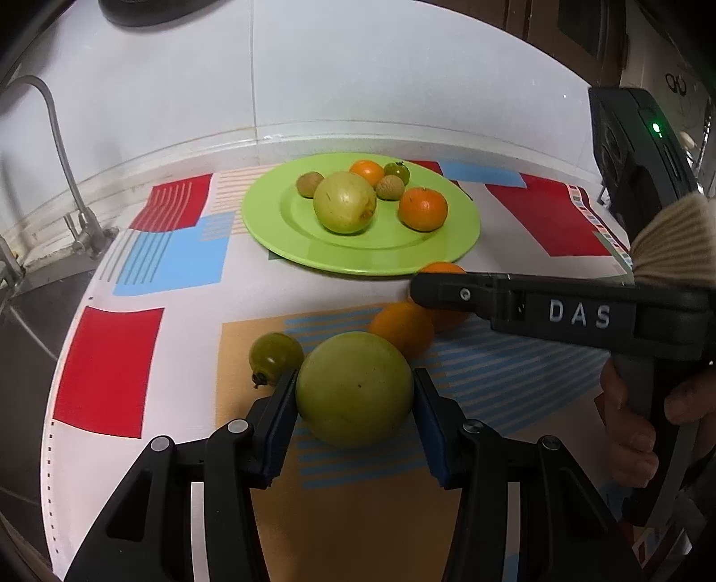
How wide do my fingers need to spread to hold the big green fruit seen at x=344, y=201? ~4.7 cm
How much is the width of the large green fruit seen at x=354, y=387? ~4.4 cm
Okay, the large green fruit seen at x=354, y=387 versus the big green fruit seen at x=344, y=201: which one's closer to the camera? the large green fruit
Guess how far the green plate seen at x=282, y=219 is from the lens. ~21.7 cm
